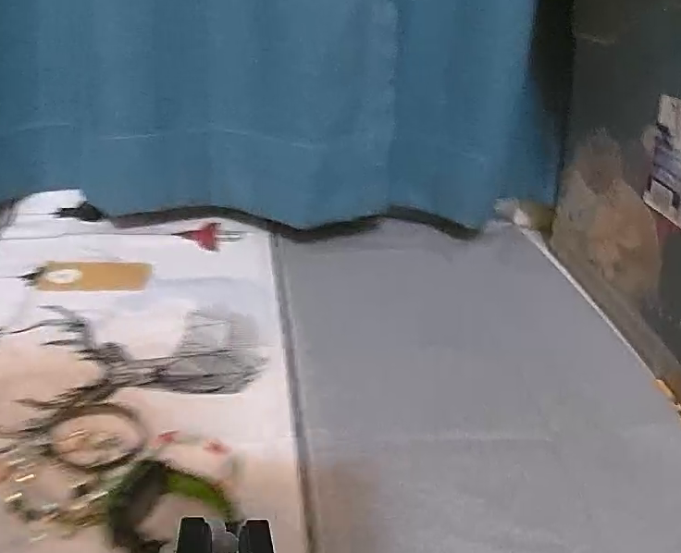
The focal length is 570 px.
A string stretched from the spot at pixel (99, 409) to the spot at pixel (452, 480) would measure 241 millimetres.
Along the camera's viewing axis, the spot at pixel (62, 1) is 534 millimetres out.
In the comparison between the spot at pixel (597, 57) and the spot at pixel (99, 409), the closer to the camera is the spot at pixel (99, 409).
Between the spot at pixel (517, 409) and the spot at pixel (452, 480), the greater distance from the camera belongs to the spot at pixel (517, 409).
